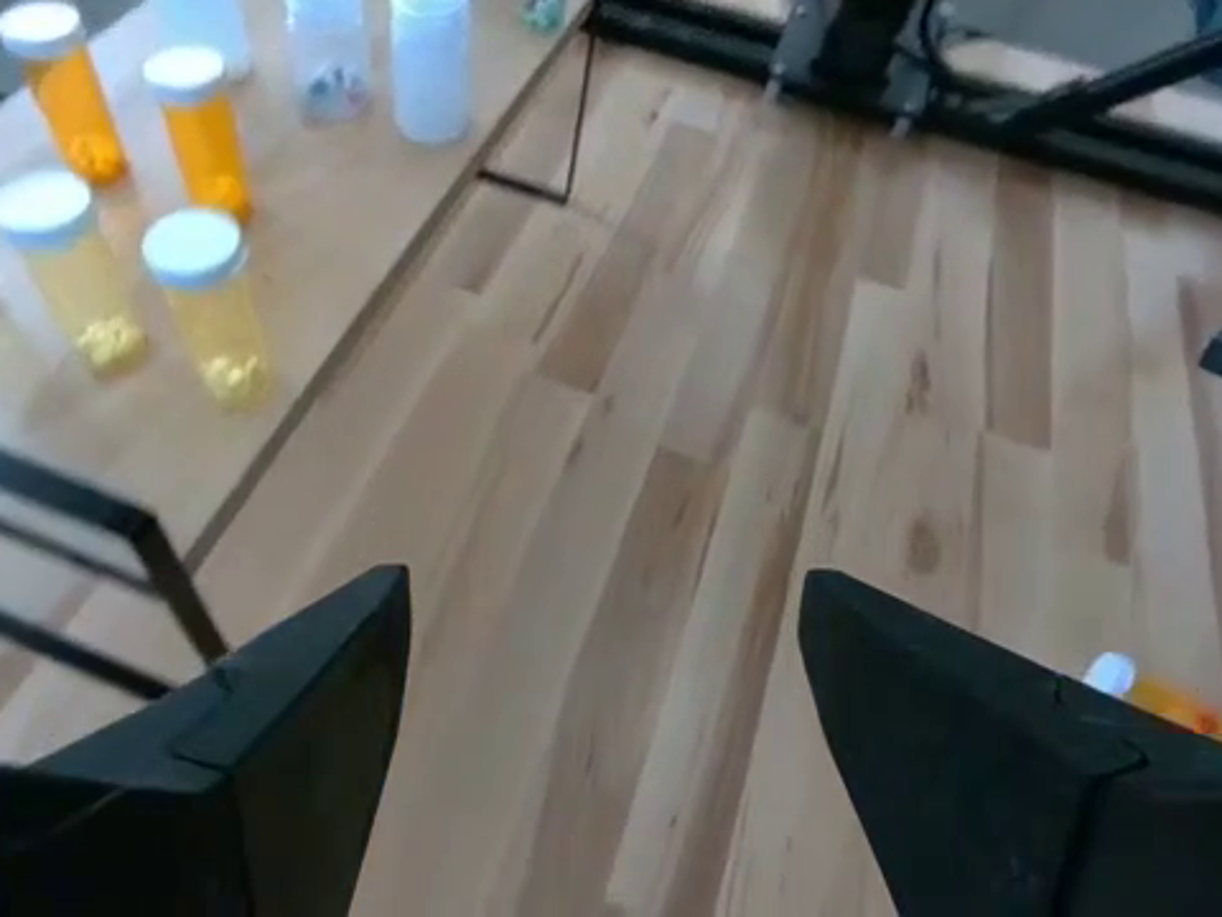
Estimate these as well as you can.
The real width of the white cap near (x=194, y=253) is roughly 1 inch.
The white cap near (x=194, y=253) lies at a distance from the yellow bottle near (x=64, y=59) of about 5 inches.
